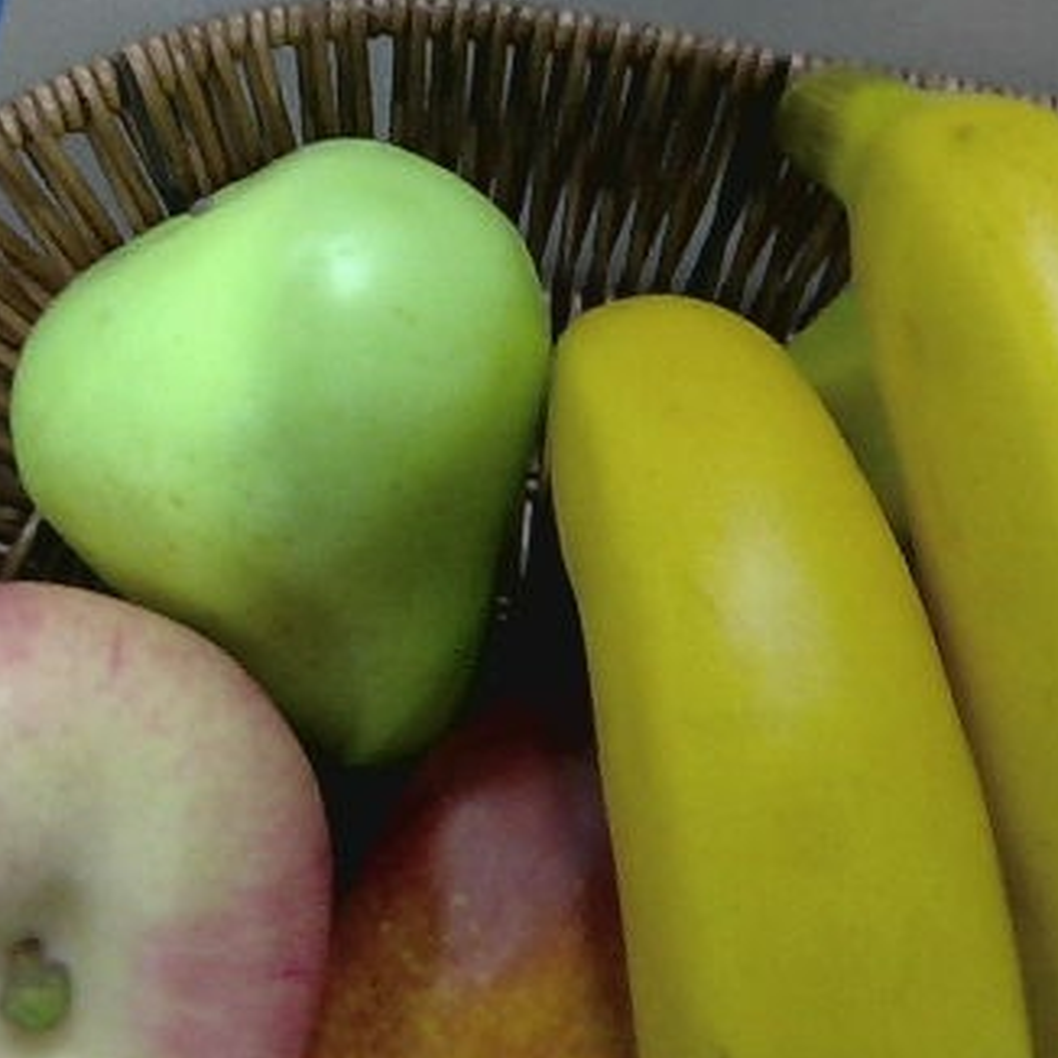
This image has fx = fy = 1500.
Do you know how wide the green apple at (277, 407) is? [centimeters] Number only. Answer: 6
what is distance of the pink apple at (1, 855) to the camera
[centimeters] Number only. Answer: 16
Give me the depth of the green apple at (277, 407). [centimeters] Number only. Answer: 18
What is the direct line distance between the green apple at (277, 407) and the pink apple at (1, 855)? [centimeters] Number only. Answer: 6
